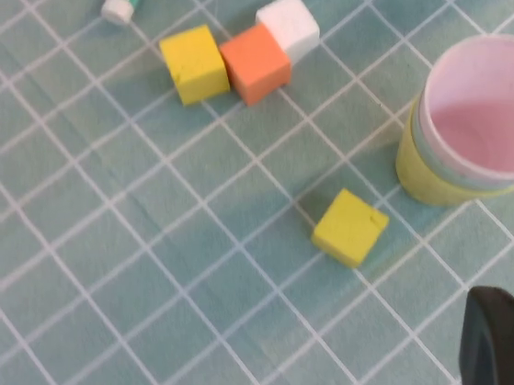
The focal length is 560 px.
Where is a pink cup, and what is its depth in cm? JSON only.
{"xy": [499, 120], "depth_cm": 33.9}
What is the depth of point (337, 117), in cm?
39.6
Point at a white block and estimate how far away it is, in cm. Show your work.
Location: (287, 16)
Opposite edges: (272, 2), (310, 50)
Apparent span = sqrt((310 - 272)**2 + (50 - 2)**2) = 61 px
Real span ~ 4.1 cm
Depth = focal length * real span / apparent span = 560 * 4.1 / 61 = 37.6 cm
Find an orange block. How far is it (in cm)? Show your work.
Location: (258, 65)
Opposite edges: (238, 35), (272, 90)
Apparent span = sqrt((272 - 238)**2 + (90 - 35)**2) = 65 px
Real span ~ 4.3 cm
Depth = focal length * real span / apparent span = 560 * 4.3 / 65 = 37.0 cm
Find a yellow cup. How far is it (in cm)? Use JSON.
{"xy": [419, 180], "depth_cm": 33.4}
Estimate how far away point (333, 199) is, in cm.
38.0
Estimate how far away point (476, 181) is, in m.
0.280
